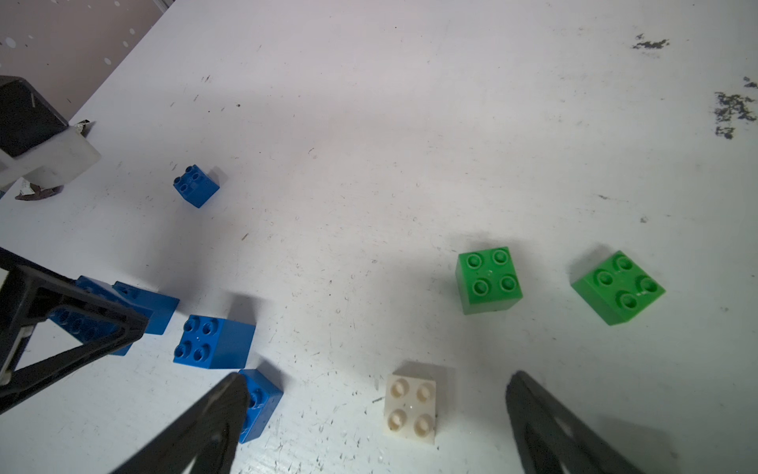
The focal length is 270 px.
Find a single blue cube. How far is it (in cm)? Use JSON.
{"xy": [196, 185], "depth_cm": 28.4}
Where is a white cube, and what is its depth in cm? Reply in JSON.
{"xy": [412, 407], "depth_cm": 16.4}
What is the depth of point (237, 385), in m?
0.091
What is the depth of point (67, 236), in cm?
32.4
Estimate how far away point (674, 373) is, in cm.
16.1
